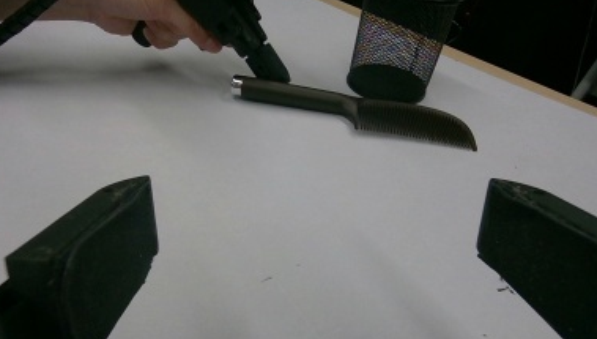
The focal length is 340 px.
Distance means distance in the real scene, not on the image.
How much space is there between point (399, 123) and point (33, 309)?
282mm

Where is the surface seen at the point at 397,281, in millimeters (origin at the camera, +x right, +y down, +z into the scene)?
(54, 61, 189)

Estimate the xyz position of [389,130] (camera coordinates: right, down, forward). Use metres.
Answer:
(0.077, -0.033, 0.291)

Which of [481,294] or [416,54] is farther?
[416,54]

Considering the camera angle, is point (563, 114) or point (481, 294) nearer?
point (481, 294)

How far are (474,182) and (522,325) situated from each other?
11.1 cm

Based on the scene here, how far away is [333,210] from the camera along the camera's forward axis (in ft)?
0.734

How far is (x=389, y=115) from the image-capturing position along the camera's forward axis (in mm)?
303

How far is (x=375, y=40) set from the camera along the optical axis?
0.310 m

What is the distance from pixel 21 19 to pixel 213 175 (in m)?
0.211

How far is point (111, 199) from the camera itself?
0.071 m

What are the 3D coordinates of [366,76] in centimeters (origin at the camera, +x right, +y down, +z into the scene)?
(6.5, -9.0, 33.2)

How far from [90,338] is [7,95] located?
32.5 centimetres

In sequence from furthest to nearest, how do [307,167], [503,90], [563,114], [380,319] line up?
[503,90] > [563,114] > [307,167] > [380,319]

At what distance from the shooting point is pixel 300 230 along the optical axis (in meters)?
0.208

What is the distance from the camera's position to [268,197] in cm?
22.7

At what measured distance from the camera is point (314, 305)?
6.82 inches

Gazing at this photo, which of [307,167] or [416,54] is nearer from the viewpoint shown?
[307,167]

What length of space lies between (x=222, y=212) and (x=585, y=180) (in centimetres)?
28.0

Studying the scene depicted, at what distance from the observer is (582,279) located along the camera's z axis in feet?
0.223

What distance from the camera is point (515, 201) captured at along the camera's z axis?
81 mm

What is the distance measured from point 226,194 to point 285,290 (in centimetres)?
7.8

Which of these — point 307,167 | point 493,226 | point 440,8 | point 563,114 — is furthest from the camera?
point 563,114
